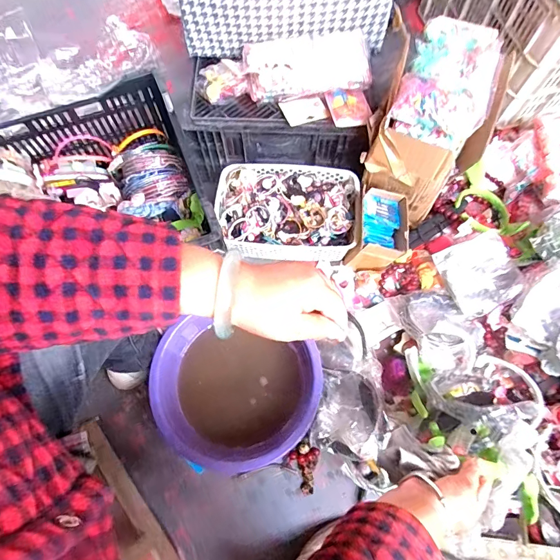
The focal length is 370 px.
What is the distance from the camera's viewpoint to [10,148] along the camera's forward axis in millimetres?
770

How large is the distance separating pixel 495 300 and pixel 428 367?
20.6 cm

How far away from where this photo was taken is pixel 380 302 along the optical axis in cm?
79.8

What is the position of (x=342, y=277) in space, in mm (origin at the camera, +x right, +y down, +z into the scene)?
(135, -5, 813)

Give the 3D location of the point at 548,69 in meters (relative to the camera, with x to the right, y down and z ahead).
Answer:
(0.584, -0.459, 0.814)

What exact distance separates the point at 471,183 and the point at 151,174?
72.4 cm

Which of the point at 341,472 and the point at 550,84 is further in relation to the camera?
the point at 550,84

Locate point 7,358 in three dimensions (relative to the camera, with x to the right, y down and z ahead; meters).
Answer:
(-0.229, 0.066, 0.314)

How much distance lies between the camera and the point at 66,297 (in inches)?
10.31

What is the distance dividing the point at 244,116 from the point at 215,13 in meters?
0.180

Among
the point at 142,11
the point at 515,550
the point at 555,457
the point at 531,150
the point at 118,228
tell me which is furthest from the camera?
the point at 142,11

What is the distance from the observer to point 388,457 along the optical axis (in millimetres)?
467

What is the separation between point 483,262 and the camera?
77.0 centimetres

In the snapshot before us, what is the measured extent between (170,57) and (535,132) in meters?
0.932

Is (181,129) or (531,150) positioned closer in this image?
(181,129)

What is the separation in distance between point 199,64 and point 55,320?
72.8cm

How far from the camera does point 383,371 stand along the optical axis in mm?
738

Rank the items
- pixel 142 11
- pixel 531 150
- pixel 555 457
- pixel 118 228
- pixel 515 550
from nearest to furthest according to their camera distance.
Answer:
pixel 118 228 < pixel 515 550 < pixel 555 457 < pixel 531 150 < pixel 142 11

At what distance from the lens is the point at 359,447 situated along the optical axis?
0.646 metres

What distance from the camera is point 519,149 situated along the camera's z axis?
2.790 ft

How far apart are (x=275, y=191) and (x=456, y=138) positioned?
34.7cm

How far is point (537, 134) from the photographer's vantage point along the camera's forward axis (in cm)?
85.2

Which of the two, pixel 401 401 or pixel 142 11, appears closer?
pixel 401 401
